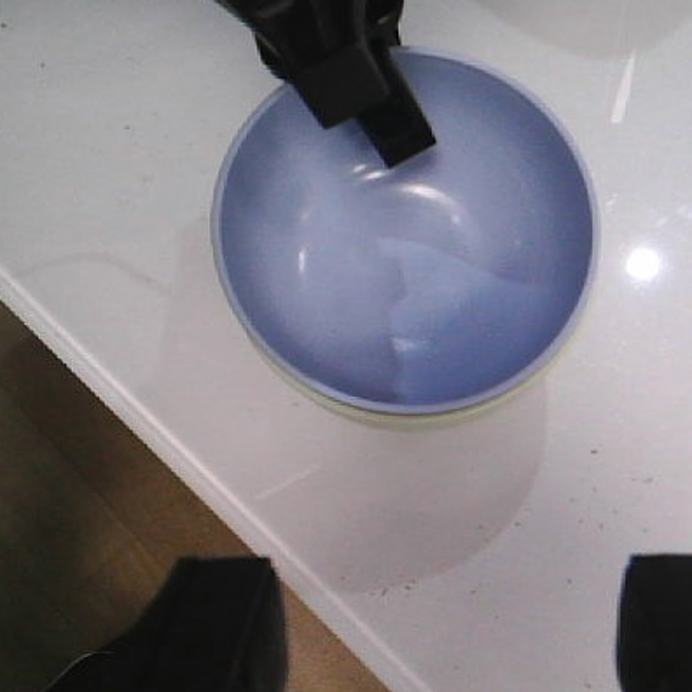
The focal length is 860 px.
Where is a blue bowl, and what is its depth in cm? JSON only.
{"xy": [415, 287], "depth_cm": 35.8}
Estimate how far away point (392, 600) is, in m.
0.327
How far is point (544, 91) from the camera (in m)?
0.419
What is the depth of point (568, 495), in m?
0.340
